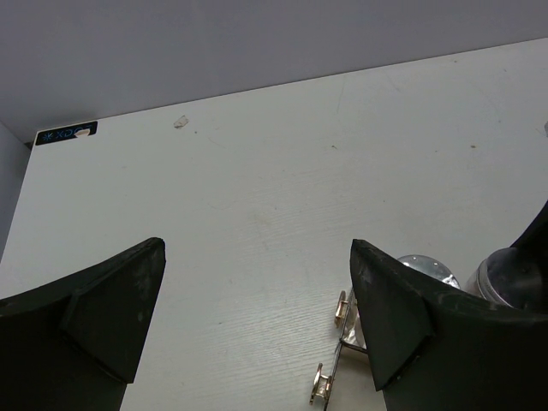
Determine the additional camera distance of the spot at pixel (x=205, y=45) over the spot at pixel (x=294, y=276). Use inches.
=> 4.4in
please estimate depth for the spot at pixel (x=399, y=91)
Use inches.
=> 22.7in
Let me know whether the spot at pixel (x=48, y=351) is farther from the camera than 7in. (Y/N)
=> N
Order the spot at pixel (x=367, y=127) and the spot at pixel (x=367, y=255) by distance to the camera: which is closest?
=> The spot at pixel (x=367, y=255)
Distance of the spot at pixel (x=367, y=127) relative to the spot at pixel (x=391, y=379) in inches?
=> 19.5in
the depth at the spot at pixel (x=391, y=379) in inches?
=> 3.8in
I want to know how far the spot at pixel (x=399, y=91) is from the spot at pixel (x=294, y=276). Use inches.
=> 15.0in
